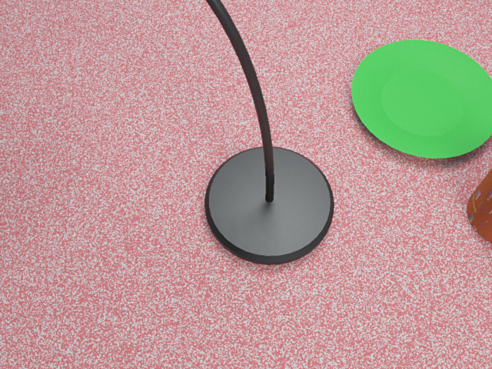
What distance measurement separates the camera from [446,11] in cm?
75.9

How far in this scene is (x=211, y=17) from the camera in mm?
753

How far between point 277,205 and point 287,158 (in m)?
0.059

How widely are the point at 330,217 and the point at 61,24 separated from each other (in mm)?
436

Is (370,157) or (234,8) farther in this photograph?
(234,8)

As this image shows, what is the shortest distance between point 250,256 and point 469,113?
0.317 m

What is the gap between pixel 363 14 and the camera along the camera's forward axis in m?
0.756

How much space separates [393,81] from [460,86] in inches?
3.18

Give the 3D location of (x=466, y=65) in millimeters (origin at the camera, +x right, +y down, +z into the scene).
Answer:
(269, -145, 697)

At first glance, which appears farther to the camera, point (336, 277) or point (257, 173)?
point (257, 173)

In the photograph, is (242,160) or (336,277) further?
(242,160)

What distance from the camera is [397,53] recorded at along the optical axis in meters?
0.708

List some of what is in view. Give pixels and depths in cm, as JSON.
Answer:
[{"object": "plate", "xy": [423, 98], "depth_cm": 68.6}]

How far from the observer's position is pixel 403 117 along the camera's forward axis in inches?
26.49

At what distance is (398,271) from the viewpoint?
1.921 ft

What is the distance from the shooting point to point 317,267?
0.588 m

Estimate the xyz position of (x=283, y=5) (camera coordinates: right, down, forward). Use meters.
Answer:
(0.050, -0.239, 0.764)

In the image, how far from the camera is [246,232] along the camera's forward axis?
1.923 feet
